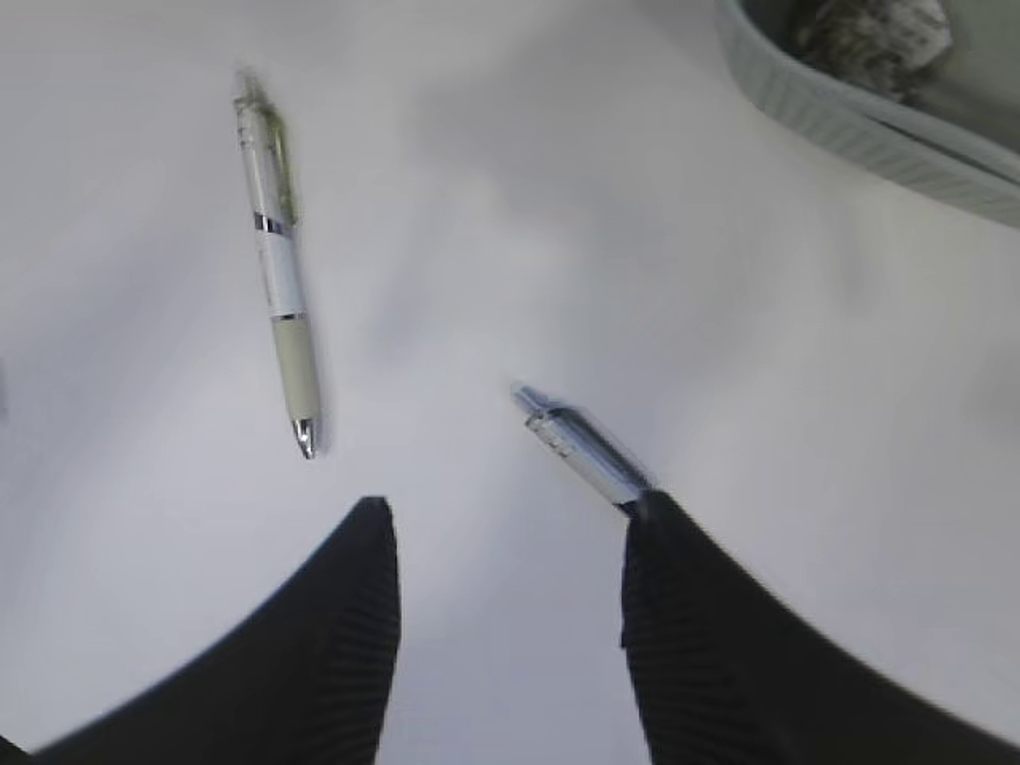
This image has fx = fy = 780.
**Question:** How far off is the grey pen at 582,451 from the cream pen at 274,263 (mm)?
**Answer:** That's roughly 135mm.

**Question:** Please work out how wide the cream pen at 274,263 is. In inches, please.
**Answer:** I'd put it at 0.6in.

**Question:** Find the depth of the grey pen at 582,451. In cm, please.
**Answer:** Maybe 28.0cm.

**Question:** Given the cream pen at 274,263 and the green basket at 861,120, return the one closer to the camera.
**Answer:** I'd say the green basket.

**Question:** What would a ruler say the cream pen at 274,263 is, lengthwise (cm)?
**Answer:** About 14.9cm, I think.

